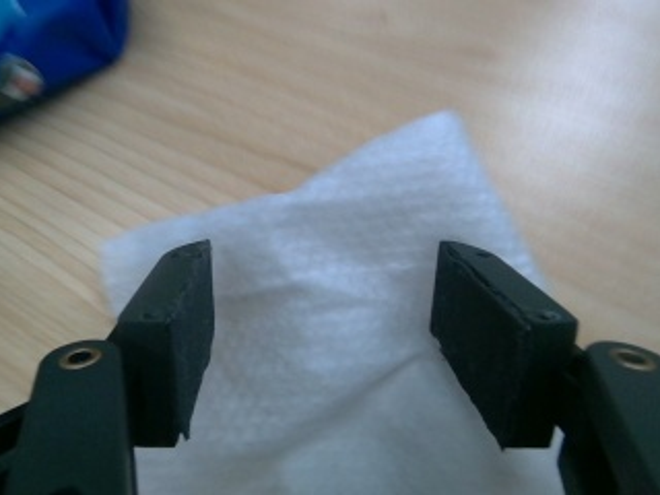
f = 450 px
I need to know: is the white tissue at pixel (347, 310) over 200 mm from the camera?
Nope.
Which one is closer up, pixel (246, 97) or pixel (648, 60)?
pixel (246, 97)
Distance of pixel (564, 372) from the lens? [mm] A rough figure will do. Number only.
71
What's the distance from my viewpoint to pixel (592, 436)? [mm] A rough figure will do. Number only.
64
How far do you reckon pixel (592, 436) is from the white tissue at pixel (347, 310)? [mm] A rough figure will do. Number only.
53
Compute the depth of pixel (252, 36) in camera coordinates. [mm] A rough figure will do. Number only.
189
